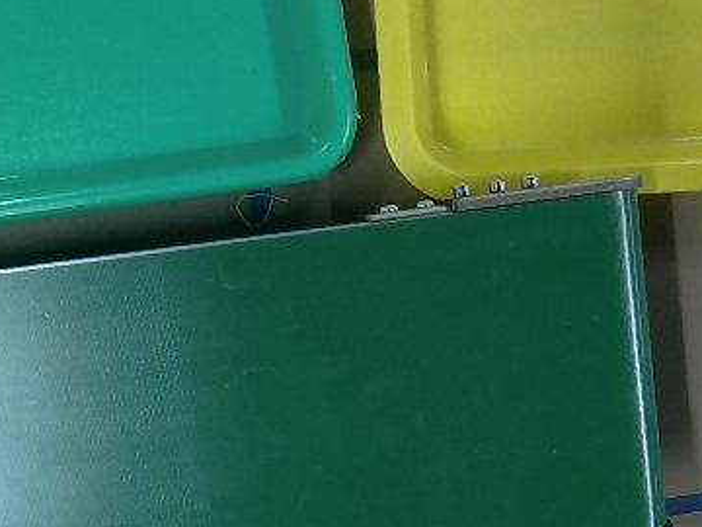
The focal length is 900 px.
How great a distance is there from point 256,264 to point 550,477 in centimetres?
15.1

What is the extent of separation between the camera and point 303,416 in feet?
1.206

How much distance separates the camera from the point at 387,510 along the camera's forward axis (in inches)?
14.57

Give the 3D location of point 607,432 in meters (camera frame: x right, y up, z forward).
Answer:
(0.109, -0.071, 0.370)

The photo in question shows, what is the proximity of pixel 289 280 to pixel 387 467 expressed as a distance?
0.087m

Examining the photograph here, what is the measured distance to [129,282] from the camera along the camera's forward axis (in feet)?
1.189

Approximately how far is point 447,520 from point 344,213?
0.151 metres

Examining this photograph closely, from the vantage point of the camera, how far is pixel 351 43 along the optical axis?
425 millimetres

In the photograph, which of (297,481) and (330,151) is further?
(330,151)

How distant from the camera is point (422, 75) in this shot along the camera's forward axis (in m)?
0.413

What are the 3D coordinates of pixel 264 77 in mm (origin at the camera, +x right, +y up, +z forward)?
(-38, 84, 424)

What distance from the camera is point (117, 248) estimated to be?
430 millimetres

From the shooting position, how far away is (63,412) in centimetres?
36.5

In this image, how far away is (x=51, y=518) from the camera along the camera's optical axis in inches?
14.47

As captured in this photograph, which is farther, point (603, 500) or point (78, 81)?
point (78, 81)

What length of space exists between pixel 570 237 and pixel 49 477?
9.04 inches

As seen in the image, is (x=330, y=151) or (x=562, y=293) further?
(x=330, y=151)

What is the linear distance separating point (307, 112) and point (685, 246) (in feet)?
0.638

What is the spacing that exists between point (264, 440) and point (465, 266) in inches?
4.24

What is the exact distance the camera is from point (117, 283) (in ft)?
1.189

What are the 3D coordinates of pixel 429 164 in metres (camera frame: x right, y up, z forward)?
(0.035, 0.043, 0.400)
